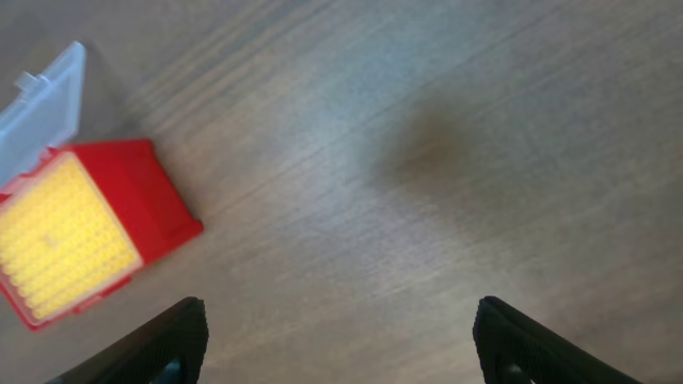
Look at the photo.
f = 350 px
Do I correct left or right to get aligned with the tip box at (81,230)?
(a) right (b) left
(b)
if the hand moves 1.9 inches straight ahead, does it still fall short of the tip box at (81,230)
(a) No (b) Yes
(b)
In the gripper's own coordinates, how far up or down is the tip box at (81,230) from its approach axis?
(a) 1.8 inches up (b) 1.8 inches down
(b)
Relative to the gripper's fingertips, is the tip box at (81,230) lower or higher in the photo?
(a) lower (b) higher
(b)
